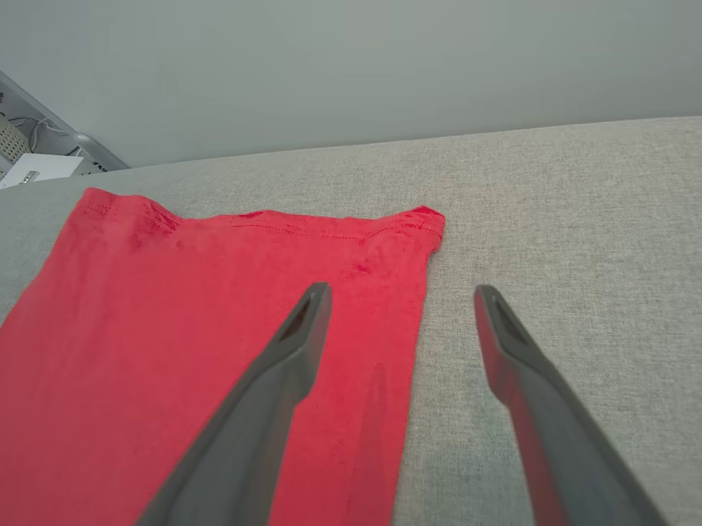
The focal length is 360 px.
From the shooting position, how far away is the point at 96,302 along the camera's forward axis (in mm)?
275

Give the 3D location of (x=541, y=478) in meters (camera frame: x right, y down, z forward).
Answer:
(0.033, 0.038, 0.059)

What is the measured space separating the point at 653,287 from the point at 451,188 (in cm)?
13.2

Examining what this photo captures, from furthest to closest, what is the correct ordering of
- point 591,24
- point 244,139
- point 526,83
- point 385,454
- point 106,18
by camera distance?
point 244,139 → point 106,18 → point 526,83 → point 591,24 → point 385,454

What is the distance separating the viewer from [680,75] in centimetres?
33.1

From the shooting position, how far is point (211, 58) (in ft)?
1.52

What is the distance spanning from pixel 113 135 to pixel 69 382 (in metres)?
0.58

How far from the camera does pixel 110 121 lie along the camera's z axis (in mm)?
640

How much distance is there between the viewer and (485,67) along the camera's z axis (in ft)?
1.26

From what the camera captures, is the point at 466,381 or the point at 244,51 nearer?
the point at 466,381

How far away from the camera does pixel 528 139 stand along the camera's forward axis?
0.25 meters

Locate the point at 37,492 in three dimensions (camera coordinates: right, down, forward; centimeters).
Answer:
(-18.4, 13.6, 22.0)

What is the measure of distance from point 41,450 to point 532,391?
11.61 inches

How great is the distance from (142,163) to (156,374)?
639 millimetres

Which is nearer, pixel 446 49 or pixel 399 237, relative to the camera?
pixel 399 237

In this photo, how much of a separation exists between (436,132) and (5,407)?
0.50 meters

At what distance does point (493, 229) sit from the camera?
0.21 metres

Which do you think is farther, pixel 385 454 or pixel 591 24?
pixel 591 24

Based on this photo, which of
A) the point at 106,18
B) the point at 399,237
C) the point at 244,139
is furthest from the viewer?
the point at 244,139

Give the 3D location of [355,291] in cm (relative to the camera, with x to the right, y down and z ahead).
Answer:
(0.3, 1.7, 21.7)

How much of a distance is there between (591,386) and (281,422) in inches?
6.08

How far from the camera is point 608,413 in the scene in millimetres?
150

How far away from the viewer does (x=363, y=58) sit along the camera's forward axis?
0.41m
